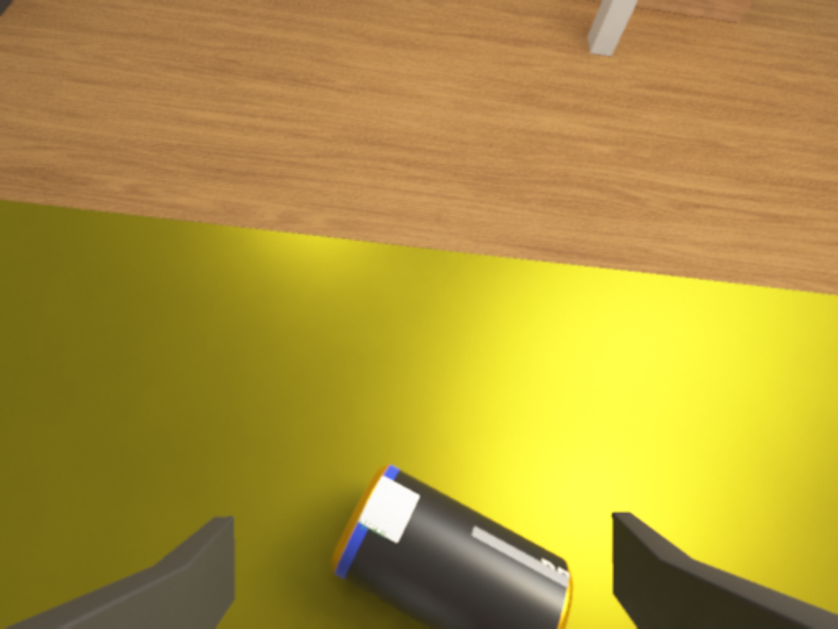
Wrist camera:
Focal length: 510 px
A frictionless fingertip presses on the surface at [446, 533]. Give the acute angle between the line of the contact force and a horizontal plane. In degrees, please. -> 74 degrees
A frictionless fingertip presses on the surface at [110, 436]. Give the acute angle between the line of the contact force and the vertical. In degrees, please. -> 0 degrees
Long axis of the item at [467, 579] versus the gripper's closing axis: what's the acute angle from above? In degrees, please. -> 27 degrees
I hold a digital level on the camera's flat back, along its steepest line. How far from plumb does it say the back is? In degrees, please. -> 60 degrees
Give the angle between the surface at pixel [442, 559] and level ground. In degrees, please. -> 6 degrees
